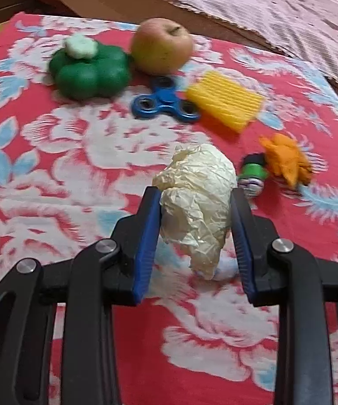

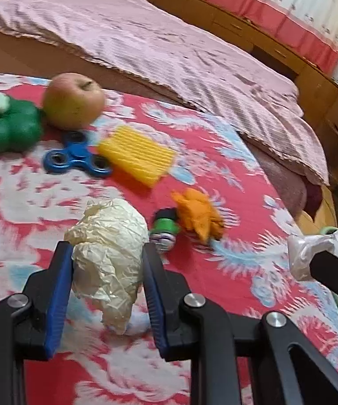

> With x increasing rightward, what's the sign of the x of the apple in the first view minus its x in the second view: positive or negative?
positive
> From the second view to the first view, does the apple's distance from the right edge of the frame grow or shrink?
shrink
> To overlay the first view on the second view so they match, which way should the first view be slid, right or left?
left
